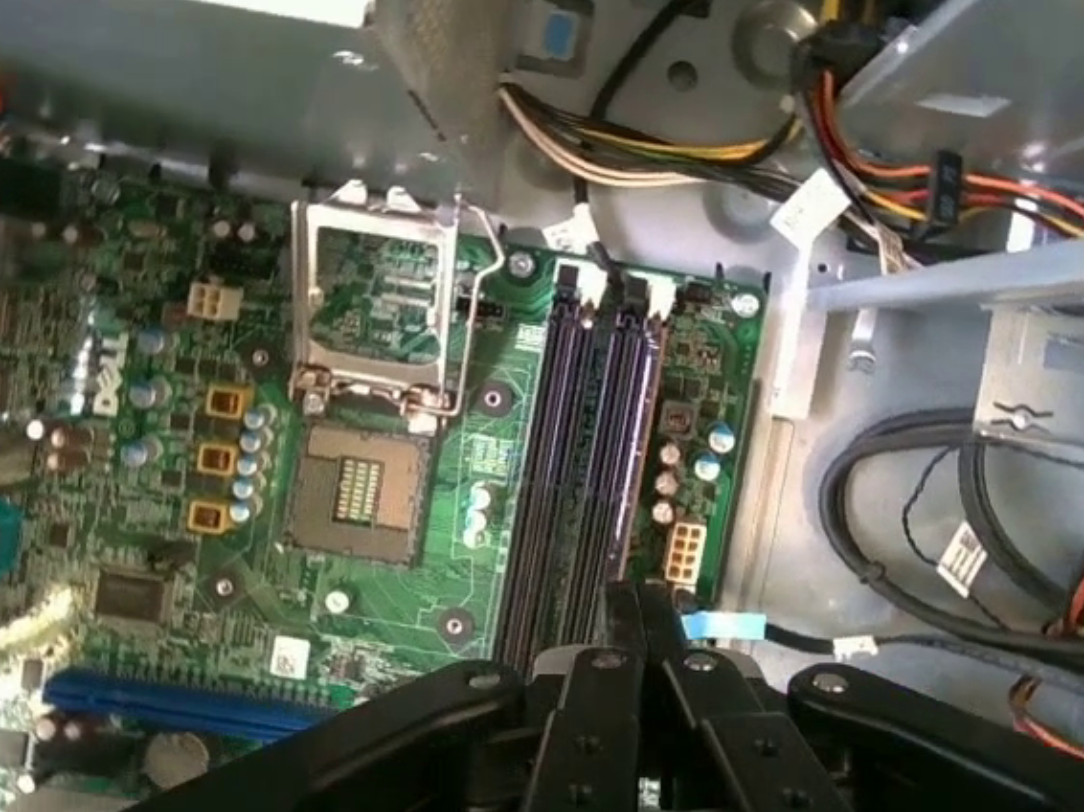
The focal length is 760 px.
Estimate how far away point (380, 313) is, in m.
0.239
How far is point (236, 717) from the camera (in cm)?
23.6
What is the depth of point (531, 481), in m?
0.238
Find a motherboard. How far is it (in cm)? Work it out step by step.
Location: (361, 441)
Endpoints: (12, 488), (738, 488)
Size in the image = 738 − 12 = 726 px
Real size ≈ 23.3 cm
Depth = focal length × real size / size in the image = 760 × 23.3 / 726 = 24.4 cm
